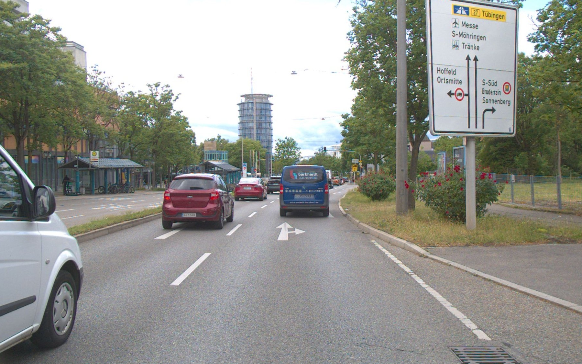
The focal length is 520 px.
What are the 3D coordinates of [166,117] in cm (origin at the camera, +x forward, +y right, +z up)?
(6730, -1601, 789)

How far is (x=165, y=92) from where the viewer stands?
71502mm

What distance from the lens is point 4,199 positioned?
12.9ft

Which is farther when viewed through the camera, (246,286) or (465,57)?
(465,57)

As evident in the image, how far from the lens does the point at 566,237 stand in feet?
34.4

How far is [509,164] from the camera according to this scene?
66.7 m

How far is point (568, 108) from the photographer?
1666cm

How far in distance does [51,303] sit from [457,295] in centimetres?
474

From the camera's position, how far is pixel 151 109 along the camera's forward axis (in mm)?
71059

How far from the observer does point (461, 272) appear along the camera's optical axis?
797cm

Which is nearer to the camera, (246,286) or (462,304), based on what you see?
(462,304)

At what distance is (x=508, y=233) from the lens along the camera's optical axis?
10.7 metres

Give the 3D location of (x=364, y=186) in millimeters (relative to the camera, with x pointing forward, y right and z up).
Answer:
(28072, 3967, -216)

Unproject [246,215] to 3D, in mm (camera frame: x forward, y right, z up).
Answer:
(19978, -1711, -1203)

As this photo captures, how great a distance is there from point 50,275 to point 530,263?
23.3 ft

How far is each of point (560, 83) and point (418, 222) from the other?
6876 mm

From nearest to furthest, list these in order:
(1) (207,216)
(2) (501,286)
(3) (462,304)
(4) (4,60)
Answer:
(3) (462,304)
(2) (501,286)
(1) (207,216)
(4) (4,60)

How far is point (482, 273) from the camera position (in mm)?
7900

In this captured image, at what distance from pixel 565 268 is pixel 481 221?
490cm

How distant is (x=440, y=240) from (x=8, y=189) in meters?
8.49

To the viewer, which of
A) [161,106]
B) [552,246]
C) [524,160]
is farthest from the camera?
[161,106]

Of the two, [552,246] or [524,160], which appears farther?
[524,160]

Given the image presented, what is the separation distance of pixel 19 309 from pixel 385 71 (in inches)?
599
